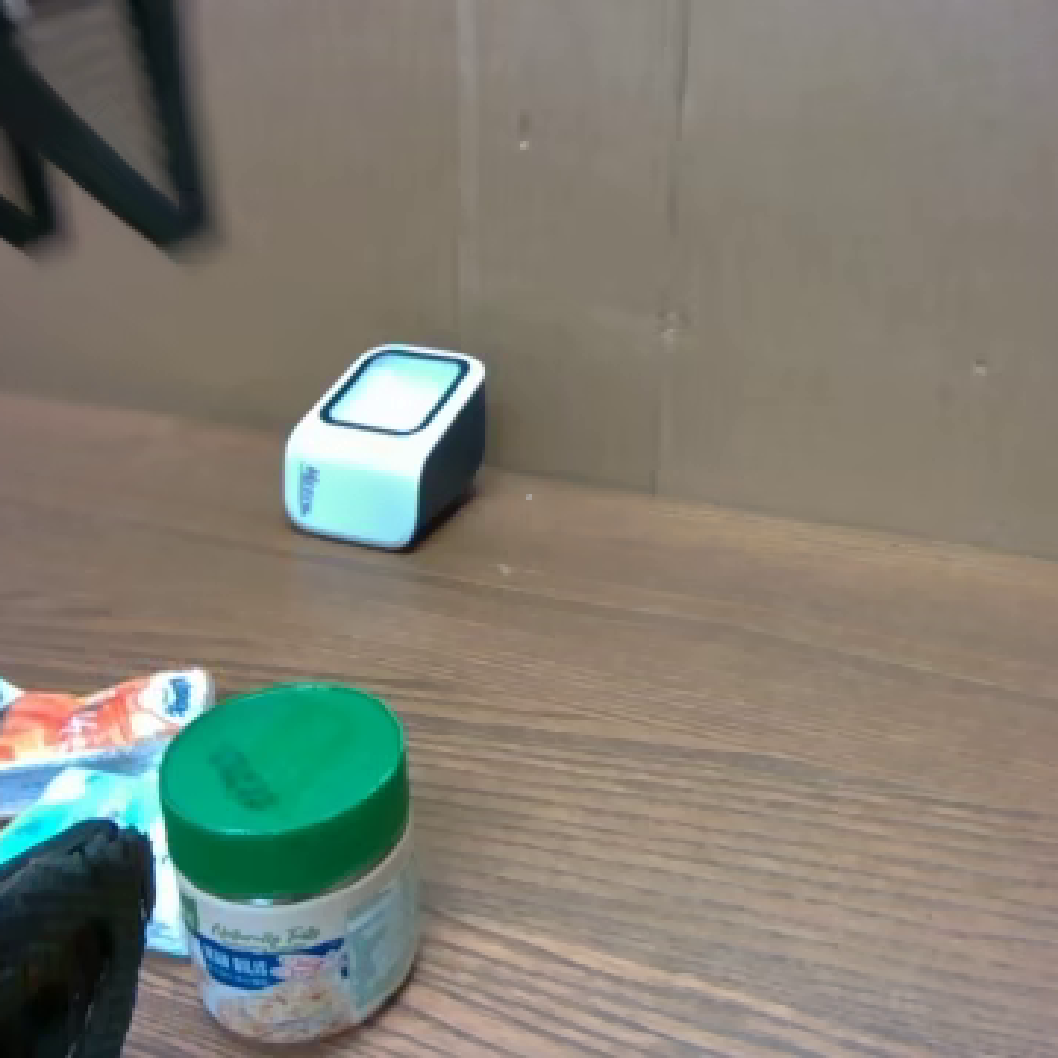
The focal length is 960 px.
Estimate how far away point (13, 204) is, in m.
0.227
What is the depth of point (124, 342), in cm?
75.6
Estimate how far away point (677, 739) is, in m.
0.413
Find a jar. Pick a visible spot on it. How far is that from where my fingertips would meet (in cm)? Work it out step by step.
Where the fingertips would meet: at (639, 874), depth ~ 9.5 cm
Jar: at (286, 765), depth ~ 26.0 cm
Forward = object depth - fingertip depth = 26.0 - 9.5 = 16.5 cm
Right of the fingertips ~ -9.7 cm
Down from the fingertips ~ 3.1 cm
Total distance = sqrt(forward**2 + right**2 + down**2) = sqrt(16.5**2 + (-9.7)**2 + 3.1**2) = 19.4 cm
